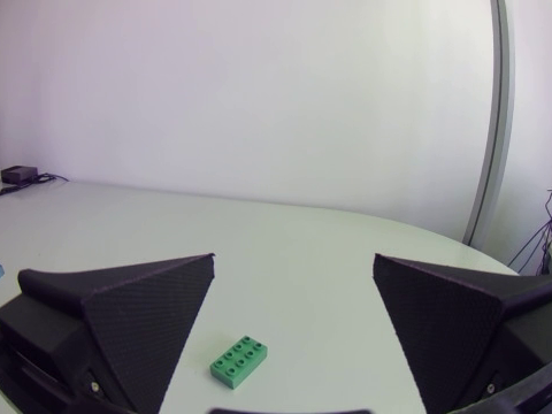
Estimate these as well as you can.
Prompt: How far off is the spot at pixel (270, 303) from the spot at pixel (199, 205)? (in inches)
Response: 17.6 in.

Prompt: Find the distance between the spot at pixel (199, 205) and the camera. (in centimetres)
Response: 73.5 cm.

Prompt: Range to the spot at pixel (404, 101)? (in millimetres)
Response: 692 mm.

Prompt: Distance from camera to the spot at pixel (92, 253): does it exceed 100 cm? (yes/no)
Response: No.

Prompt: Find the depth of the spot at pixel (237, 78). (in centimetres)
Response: 70.1 cm.

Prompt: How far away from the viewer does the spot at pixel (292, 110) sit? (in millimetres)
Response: 727 mm.

